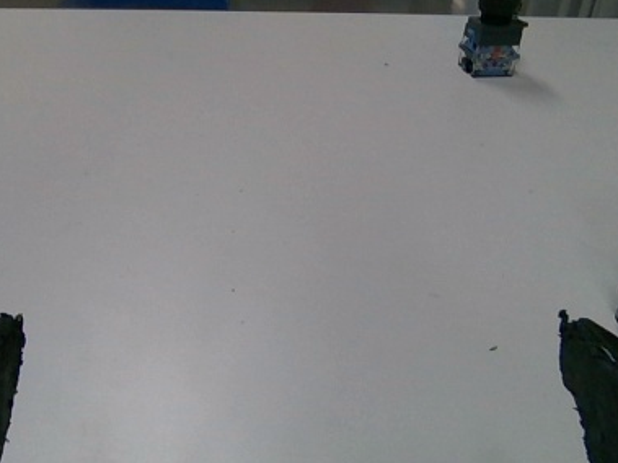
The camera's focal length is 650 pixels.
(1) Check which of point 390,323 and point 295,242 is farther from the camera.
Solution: Point 295,242.
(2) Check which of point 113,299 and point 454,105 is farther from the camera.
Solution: Point 454,105.
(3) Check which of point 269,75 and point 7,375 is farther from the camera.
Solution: Point 269,75.
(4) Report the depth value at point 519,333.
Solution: ~264 mm.
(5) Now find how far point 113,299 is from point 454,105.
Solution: ~280 mm.
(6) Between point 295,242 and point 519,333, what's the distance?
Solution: ~100 mm.
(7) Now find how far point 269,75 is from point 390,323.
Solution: ~264 mm.
